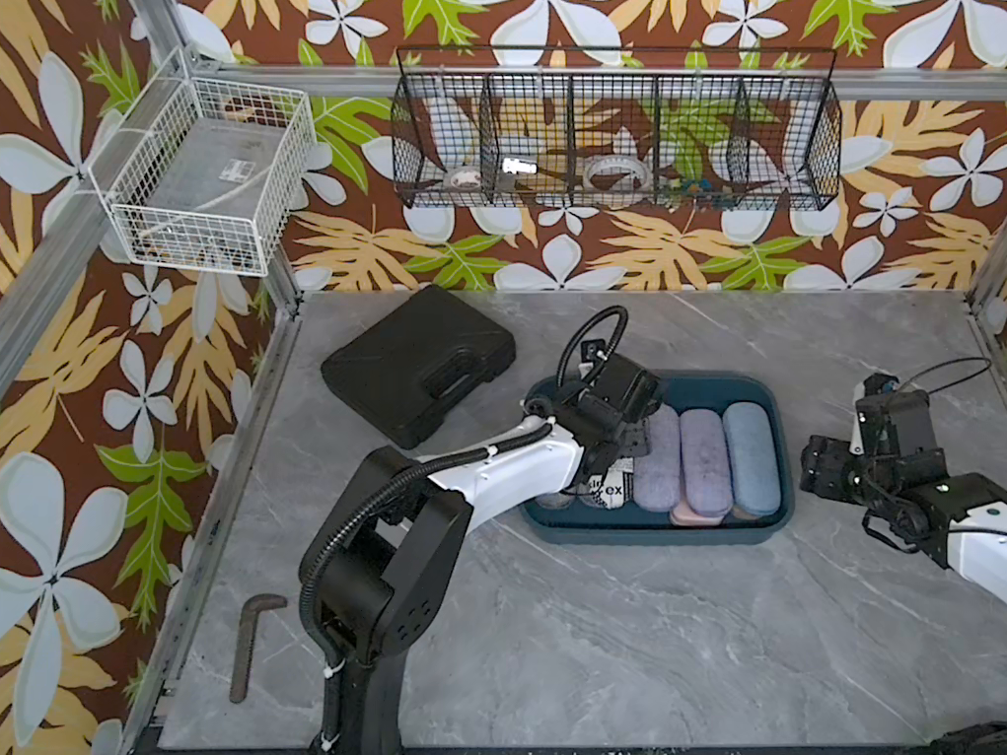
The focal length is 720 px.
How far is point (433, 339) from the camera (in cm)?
108.5
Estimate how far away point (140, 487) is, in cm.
87.4
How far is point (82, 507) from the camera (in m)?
0.767
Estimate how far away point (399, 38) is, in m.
0.917
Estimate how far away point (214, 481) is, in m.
1.054
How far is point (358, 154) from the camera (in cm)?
105.2
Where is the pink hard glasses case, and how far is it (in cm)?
(683, 514), 93.5 cm
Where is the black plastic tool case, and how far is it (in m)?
(417, 359), 1.070 m
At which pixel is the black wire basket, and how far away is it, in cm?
(489, 126), 97.8 cm
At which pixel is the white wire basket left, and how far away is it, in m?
(203, 173), 0.864 m
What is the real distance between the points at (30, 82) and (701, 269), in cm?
90.7
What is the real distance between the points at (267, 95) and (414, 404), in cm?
44.5
